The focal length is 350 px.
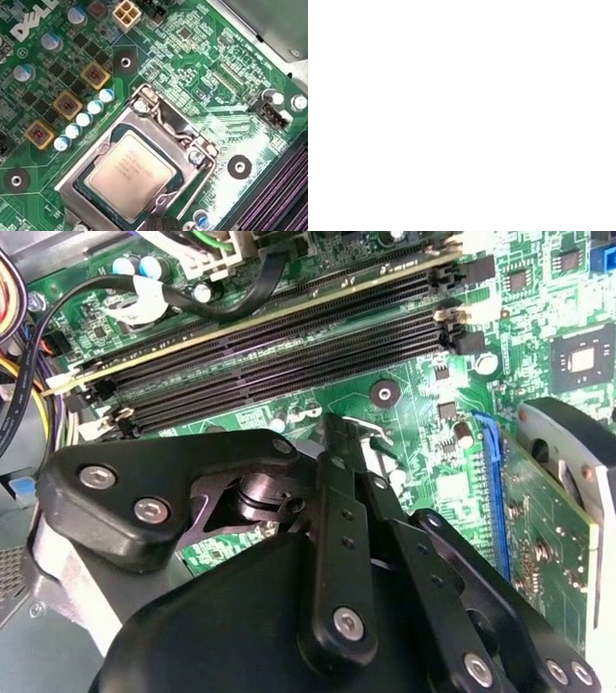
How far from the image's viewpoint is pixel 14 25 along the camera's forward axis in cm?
16.1

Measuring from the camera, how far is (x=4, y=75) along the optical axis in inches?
6.36

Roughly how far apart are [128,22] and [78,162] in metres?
0.070

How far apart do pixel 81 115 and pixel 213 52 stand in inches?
2.81

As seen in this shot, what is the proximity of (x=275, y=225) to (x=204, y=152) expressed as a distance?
0.049m

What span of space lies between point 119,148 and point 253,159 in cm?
6.7

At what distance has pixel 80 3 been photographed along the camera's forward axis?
0.165m

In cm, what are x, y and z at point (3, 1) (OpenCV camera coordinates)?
(-7.2, -5.4, 16.0)

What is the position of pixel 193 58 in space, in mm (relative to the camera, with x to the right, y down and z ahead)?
(19, -28, 172)

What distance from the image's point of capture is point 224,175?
6.93 inches

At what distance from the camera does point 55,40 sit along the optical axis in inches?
6.13

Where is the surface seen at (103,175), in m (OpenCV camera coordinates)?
(-0.024, 0.028, 0.163)

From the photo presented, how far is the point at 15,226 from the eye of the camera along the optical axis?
0.539 feet

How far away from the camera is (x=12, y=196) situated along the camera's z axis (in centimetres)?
16.4

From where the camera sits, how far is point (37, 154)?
16.5cm

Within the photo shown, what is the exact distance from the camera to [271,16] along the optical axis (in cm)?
16.1

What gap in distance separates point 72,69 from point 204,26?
69 millimetres

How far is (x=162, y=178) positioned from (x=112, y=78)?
0.053 meters
